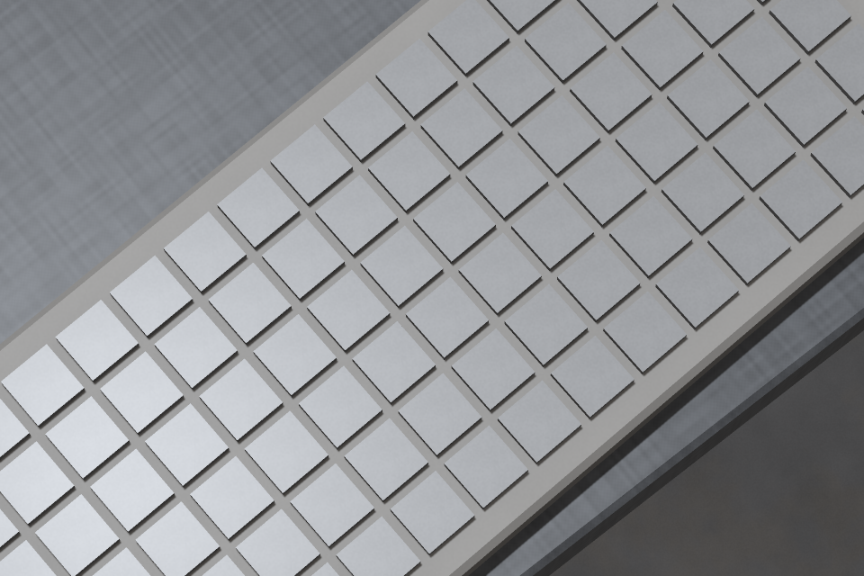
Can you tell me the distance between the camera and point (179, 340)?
922 mm

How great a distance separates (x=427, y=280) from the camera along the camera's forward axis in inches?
36.48

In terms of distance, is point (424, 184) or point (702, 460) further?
point (702, 460)

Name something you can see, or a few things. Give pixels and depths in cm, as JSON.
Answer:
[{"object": "keyboard", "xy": [435, 290], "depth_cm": 92.6}]

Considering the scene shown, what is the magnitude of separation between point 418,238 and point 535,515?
0.270 ft

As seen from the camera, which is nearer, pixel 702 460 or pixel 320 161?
pixel 320 161

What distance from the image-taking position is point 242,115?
956mm

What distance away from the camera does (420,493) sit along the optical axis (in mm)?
912

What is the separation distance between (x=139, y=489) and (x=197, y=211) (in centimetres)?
7.9

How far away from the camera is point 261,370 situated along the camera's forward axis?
3.030ft

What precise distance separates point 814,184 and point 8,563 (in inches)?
9.50

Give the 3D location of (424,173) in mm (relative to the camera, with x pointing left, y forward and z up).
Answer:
(2, 934, 31)

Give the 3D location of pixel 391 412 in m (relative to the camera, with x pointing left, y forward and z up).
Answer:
(0.011, 0.921, -0.034)

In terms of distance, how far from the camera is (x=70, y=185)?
0.951 meters

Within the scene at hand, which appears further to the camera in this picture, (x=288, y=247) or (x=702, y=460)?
(x=702, y=460)

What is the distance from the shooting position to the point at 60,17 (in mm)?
963

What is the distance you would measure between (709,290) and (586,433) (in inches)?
2.03

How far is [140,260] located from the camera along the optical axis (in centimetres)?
93.1
